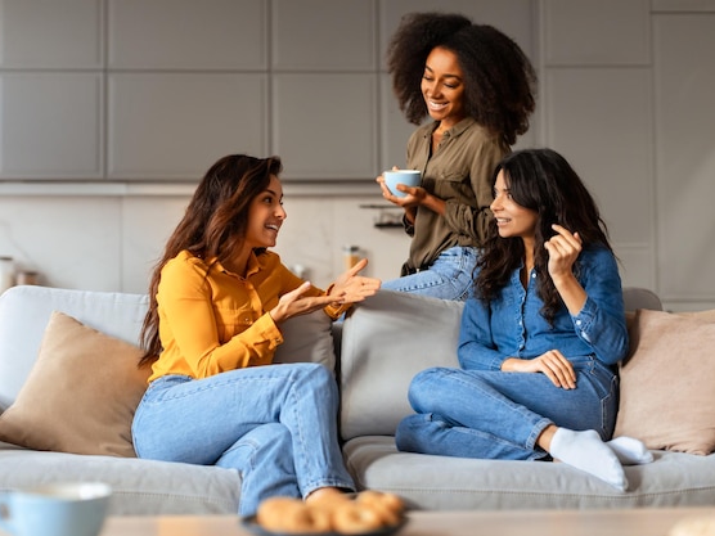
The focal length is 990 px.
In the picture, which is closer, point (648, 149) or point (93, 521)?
point (93, 521)

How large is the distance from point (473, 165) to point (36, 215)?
3.31 metres

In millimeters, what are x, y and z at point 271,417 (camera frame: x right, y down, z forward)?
(-197, 344, 2292)

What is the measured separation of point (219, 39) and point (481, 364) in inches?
132

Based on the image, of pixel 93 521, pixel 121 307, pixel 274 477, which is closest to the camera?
pixel 93 521

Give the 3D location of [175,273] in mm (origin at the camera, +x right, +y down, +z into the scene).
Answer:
(-464, 13, 2530)

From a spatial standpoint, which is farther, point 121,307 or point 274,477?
point 121,307

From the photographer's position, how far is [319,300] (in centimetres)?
254

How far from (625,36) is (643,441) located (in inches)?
142

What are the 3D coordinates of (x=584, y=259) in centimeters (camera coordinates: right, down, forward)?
(60, -2, 265)

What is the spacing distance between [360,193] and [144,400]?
3.23 metres

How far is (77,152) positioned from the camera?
5.41 meters

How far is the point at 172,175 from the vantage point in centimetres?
544

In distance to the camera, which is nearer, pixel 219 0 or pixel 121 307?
pixel 121 307

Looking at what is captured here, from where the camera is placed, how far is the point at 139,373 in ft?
8.60

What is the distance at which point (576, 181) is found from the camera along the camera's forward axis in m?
2.74

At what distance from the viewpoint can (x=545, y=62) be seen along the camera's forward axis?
5.52m

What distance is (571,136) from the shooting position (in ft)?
18.2

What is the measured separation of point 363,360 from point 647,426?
0.76 meters

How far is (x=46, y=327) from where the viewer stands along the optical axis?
8.86 ft

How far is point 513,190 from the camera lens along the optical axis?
2.71m

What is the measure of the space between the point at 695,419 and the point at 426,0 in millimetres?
3599

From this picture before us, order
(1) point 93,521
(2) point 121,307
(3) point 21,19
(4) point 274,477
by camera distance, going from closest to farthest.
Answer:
(1) point 93,521 → (4) point 274,477 → (2) point 121,307 → (3) point 21,19
